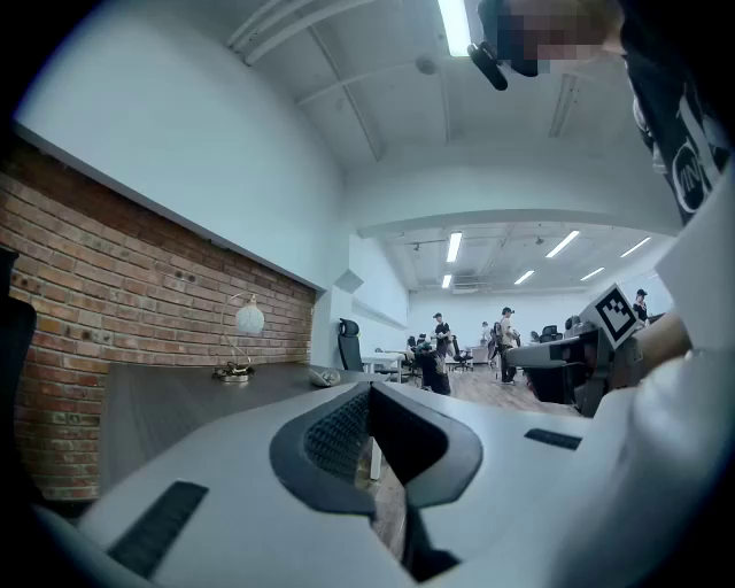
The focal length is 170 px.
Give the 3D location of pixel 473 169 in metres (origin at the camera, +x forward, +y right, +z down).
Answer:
(1.517, 1.185, -1.407)

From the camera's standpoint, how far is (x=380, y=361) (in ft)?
6.831

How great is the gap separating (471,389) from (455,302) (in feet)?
9.996

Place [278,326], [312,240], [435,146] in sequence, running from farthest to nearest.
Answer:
[435,146]
[312,240]
[278,326]

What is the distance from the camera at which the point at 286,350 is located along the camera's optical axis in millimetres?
1269

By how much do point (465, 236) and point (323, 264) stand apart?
10.584ft

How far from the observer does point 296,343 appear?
1.386m

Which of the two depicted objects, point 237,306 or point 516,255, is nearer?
point 237,306

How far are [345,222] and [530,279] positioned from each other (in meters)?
6.054

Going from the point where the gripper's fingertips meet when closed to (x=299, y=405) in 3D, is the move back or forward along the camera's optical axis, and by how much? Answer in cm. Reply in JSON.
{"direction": "back", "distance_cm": 3.3}

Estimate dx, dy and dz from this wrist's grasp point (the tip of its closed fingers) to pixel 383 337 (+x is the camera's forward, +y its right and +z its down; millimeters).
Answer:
(3755, 332, 920)

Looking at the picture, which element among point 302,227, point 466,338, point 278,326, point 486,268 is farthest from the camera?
point 466,338

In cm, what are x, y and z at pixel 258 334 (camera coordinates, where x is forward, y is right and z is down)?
(105.0, -74.1, 27.5)

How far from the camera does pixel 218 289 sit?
2.661 ft

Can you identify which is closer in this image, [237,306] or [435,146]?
[237,306]

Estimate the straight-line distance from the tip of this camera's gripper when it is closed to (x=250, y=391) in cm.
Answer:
70.4

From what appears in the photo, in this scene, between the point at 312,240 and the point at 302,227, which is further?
the point at 312,240

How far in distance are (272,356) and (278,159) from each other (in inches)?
59.08

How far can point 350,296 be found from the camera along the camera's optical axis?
6.477ft

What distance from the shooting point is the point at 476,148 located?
154.9 centimetres

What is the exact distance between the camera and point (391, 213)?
1.739m

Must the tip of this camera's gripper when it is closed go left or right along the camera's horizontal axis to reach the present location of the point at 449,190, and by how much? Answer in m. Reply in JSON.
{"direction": "right", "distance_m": 0.852}

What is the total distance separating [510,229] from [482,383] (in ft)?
10.802

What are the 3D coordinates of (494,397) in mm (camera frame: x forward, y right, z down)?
(2137, 1994, 1639)

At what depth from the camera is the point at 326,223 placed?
1689 millimetres

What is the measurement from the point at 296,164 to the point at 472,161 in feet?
6.245

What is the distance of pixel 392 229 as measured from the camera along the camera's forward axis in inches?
72.50
